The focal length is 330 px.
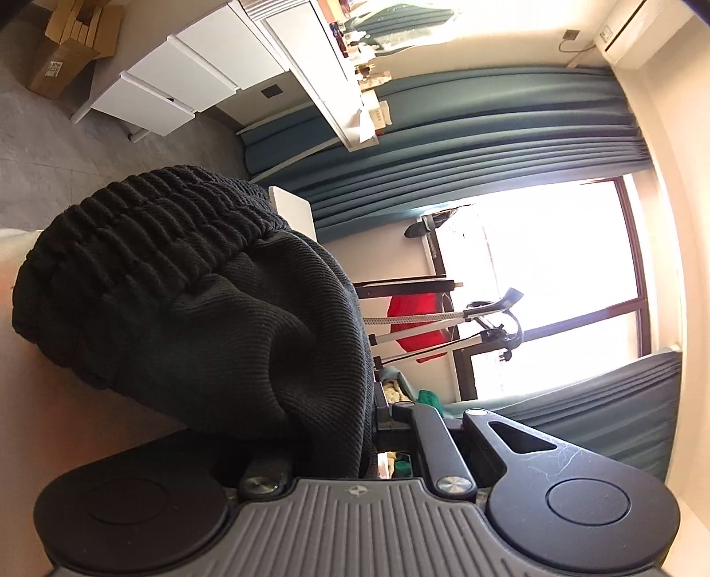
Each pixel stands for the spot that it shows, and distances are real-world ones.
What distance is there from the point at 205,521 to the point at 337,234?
1.76 meters

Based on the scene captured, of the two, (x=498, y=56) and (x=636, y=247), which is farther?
(x=636, y=247)

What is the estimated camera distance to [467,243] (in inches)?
74.89

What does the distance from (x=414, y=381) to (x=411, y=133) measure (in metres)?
1.40

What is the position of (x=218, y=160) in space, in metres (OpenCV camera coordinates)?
(-0.714, -0.749, 1.437)

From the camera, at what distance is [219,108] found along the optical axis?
4.563 ft

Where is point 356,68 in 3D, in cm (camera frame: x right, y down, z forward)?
(-1.1, -106.4, 118.1)

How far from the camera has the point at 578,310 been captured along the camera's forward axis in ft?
5.80

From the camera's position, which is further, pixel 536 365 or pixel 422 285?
pixel 536 365

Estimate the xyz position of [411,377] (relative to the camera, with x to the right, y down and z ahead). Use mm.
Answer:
(295, 391, 1852)

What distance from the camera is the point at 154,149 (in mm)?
977

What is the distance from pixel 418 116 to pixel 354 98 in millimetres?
664

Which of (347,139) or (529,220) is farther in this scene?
(529,220)

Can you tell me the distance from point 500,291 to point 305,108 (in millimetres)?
1571

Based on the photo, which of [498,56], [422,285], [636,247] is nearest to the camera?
[422,285]

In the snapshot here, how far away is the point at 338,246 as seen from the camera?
1.84m

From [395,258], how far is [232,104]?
124.2 centimetres

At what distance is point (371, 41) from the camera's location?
3.600 ft

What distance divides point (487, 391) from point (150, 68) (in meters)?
2.22

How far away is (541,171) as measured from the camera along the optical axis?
150.2 centimetres

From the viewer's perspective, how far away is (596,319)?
1723 mm

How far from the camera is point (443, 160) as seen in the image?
1.60 meters

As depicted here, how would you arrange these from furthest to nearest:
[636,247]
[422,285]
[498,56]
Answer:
[636,247] > [498,56] > [422,285]
